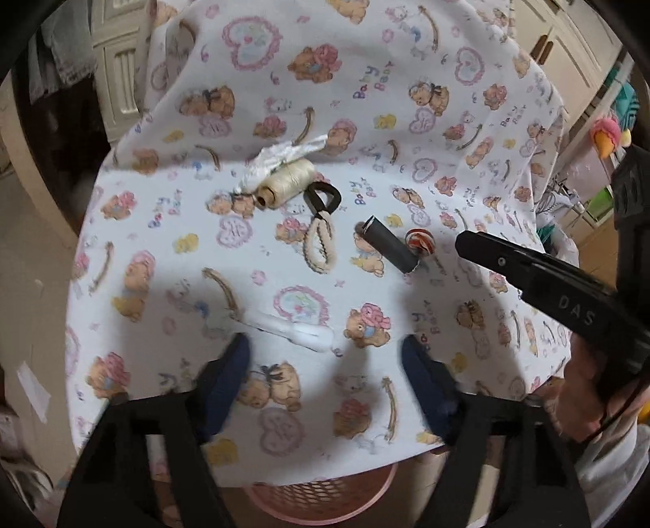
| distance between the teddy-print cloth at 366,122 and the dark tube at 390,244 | 10.1 cm |
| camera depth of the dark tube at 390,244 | 18.2 cm |
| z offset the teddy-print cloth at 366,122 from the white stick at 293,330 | 3.1 cm |
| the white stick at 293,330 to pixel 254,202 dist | 10.1 cm |
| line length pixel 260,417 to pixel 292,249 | 10.9 cm |
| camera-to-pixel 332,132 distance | 17.7 cm |
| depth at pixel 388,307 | 16.7 cm |
